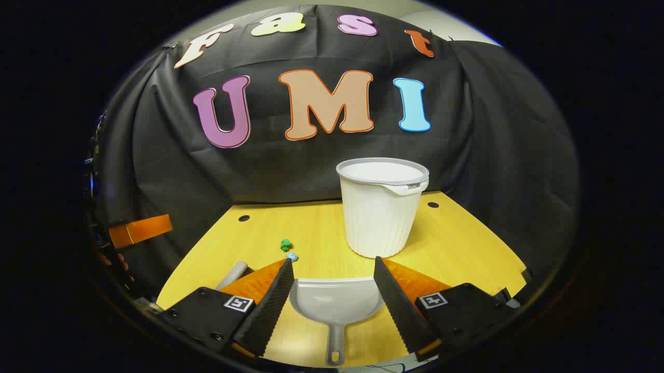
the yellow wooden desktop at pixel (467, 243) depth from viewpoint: 36 cm
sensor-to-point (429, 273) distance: 31 cm
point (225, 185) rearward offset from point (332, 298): 34 cm
